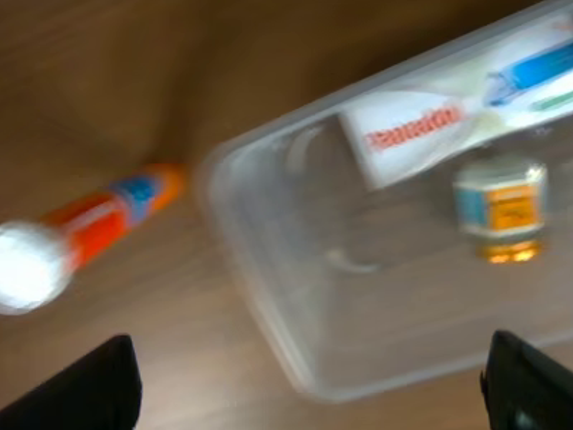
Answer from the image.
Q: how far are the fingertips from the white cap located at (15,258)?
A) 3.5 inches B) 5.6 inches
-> B
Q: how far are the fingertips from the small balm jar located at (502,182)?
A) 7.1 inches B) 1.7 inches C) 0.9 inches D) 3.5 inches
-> A
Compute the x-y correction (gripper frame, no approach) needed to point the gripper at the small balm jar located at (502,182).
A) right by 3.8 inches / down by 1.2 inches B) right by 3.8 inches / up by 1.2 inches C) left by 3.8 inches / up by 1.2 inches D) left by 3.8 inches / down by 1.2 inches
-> A
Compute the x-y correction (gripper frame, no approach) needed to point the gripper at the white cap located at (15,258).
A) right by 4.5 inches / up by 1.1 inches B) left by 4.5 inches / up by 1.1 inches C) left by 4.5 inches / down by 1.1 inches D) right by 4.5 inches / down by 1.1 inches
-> C
